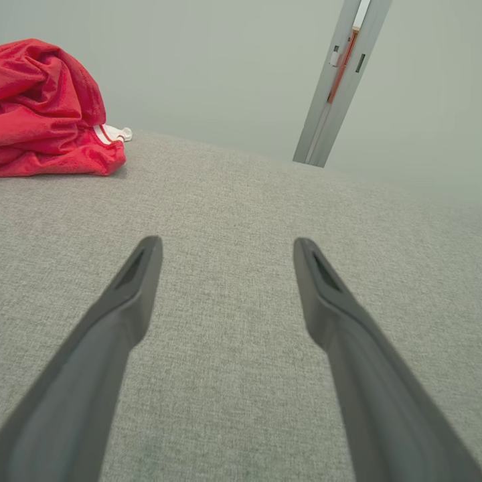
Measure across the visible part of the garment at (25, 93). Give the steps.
Real size ≈ 13.2 cm
Opposite edges: (25, 40), (27, 175)
Apparent size = sqrt((27 - 25)^2 + (175 - 40)^2) = 135 px
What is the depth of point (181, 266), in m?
0.245
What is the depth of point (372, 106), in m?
0.708
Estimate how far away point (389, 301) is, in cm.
25.3
